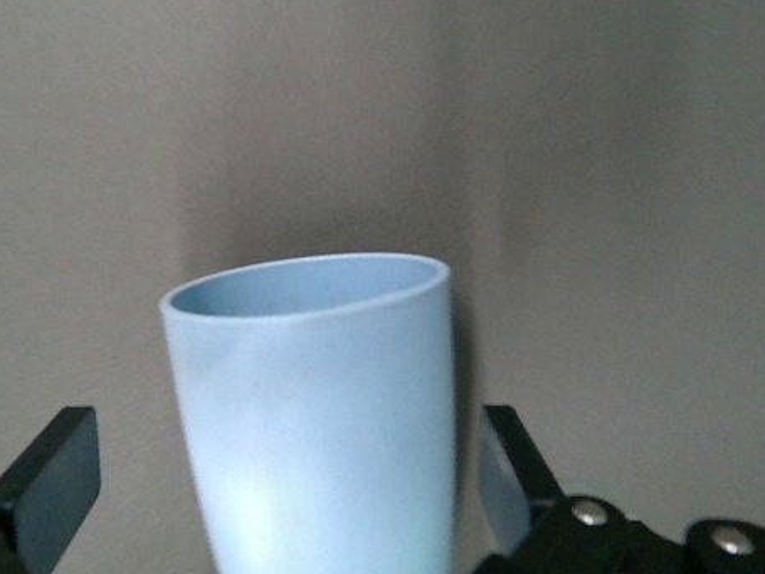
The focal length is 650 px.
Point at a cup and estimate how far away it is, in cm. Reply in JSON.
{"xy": [311, 364], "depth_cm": 15.3}
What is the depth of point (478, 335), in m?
0.22
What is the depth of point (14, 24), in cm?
22.8
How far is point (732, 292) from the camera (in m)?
0.22
